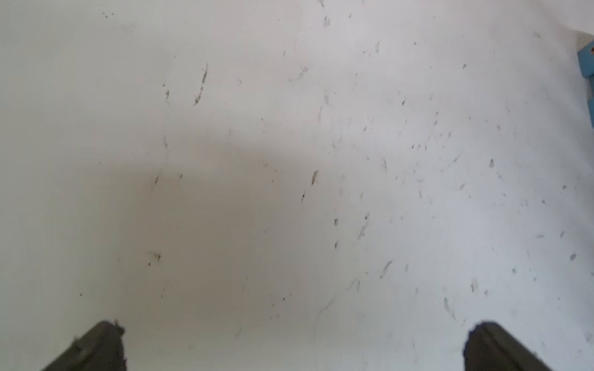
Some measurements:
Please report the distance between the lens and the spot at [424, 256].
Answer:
7.3 in
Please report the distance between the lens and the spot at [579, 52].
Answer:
9.7 in
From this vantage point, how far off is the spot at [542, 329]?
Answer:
7.4 in
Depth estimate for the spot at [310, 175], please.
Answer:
7.4 in
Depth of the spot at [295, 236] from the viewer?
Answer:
7.0 in
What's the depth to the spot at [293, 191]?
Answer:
7.2 in
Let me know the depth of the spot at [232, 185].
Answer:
7.0 in
